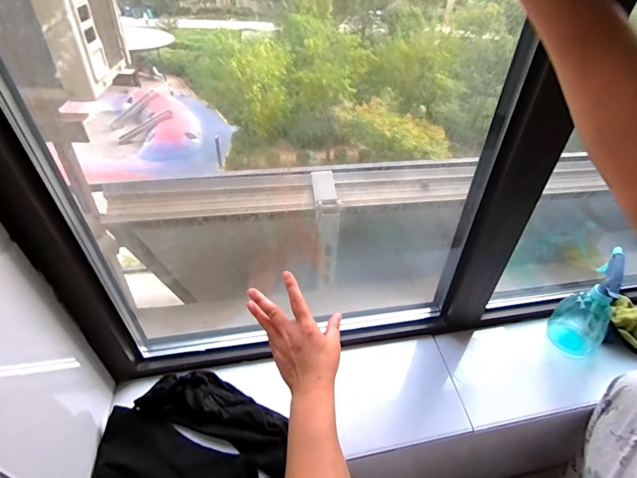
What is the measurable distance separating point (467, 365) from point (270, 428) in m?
0.340

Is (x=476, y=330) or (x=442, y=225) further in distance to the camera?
(x=442, y=225)

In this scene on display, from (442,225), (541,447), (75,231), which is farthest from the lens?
(442,225)

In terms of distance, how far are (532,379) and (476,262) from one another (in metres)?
0.233

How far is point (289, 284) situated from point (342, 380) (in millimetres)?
205

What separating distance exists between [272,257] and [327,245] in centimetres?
16.8

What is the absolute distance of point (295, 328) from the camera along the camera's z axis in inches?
19.15

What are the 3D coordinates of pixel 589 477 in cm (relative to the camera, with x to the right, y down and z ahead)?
(39.0, 34.4, 49.9)

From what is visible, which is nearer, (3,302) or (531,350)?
(3,302)

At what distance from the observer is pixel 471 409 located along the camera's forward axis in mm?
562

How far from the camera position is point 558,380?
1.931ft

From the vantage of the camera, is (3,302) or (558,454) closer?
(3,302)

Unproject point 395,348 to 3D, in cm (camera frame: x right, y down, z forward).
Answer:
(13.7, 19.3, 64.4)

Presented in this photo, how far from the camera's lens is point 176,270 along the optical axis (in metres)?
0.922

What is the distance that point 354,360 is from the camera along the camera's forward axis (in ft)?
2.047

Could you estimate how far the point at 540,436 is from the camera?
755 mm

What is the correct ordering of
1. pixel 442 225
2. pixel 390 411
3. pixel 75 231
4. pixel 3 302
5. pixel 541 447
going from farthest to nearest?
pixel 442 225 → pixel 541 447 → pixel 390 411 → pixel 75 231 → pixel 3 302

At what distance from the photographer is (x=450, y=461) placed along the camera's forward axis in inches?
30.81

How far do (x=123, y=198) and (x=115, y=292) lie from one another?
215 millimetres

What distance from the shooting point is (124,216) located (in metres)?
0.668

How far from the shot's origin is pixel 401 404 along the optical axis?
0.583m

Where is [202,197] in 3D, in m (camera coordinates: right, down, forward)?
(-0.205, -0.075, 0.695)

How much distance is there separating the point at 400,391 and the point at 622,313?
1.420 feet
